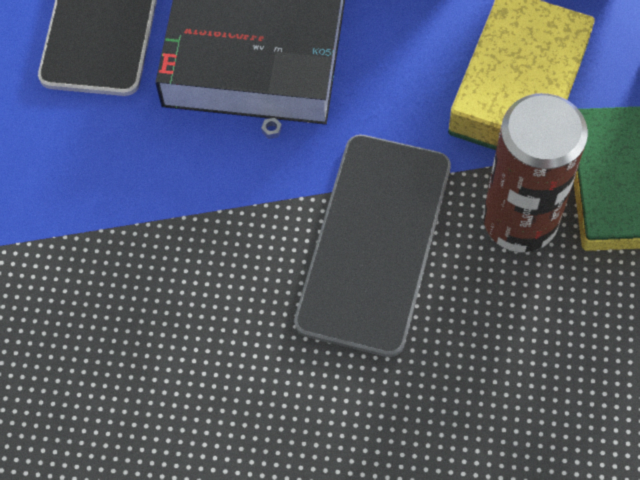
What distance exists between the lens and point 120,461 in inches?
34.96

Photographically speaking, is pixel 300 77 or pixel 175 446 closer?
pixel 175 446

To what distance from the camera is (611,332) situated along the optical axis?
91.9 cm

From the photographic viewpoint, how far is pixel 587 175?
942 millimetres

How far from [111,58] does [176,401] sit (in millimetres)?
271

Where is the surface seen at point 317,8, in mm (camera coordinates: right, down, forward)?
(-2, -169, 990)

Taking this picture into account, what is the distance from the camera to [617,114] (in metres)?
0.96

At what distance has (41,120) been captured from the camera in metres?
1.00

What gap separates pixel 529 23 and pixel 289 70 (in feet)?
0.58

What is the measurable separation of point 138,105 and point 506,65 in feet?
0.89

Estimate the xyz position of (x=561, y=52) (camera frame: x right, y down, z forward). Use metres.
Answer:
(0.173, -0.135, 0.971)

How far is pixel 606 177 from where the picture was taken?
0.94 meters

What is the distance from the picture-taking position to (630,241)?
93.0 centimetres

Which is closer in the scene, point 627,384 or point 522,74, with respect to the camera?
point 627,384

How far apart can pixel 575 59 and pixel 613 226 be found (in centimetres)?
12.9

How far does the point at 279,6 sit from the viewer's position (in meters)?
0.99

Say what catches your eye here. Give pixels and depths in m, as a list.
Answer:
- nut (271, 123): 0.988 m
- sponge (518, 64): 0.968 m

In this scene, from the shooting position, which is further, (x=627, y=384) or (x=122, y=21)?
(x=122, y=21)
